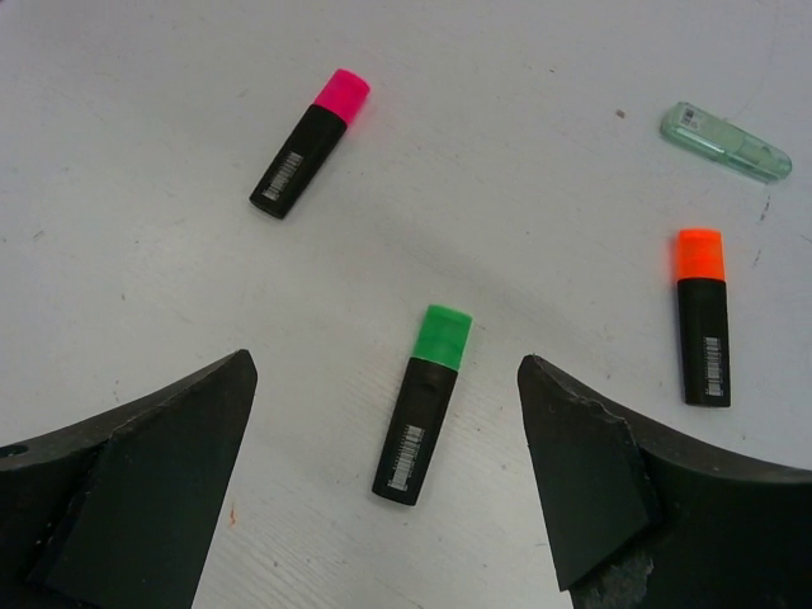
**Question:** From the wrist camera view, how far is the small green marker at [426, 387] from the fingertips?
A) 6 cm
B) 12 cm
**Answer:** B

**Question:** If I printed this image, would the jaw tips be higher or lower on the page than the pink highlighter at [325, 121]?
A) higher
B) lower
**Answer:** B

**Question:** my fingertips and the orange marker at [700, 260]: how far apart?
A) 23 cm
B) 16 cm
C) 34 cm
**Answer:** A

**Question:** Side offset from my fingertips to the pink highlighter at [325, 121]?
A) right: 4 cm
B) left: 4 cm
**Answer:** B

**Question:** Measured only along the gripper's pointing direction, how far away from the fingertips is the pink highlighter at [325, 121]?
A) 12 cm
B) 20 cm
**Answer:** B

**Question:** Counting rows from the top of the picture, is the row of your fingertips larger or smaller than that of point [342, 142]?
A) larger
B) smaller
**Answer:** A

